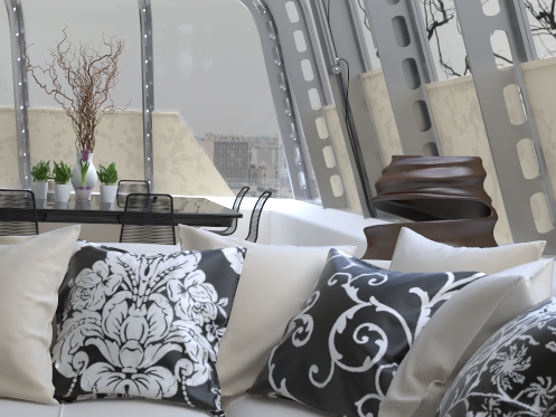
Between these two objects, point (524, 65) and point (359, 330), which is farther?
point (524, 65)

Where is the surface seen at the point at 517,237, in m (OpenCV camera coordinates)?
(1.26, 0.15, 5.38)

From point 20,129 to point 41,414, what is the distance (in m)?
9.53

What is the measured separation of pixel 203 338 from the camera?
2.90 meters

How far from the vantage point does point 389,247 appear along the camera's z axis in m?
4.46

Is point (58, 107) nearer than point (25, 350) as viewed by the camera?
No

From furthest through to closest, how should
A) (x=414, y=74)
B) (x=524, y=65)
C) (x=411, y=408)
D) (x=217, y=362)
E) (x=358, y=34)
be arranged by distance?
(x=358, y=34), (x=414, y=74), (x=524, y=65), (x=217, y=362), (x=411, y=408)

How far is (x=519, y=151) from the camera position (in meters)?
5.61

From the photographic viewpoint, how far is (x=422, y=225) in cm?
438

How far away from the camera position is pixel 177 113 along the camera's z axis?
11.6 metres

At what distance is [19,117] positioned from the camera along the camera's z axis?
38.3 feet

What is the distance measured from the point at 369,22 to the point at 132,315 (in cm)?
445

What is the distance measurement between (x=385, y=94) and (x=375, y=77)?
21 centimetres

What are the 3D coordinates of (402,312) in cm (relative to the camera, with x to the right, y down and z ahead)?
(33, 28, 275)

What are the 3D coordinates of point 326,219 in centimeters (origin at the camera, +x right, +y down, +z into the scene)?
(43, 10, 908)

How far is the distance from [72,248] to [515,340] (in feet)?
4.81

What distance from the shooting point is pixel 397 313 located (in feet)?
9.00

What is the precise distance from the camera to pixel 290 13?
1043 cm

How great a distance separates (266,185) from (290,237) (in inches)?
71.6

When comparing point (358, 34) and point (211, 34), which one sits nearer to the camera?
point (358, 34)

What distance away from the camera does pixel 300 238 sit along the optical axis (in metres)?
9.73

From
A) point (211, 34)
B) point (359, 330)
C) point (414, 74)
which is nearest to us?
point (359, 330)

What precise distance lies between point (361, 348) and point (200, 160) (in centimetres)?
926
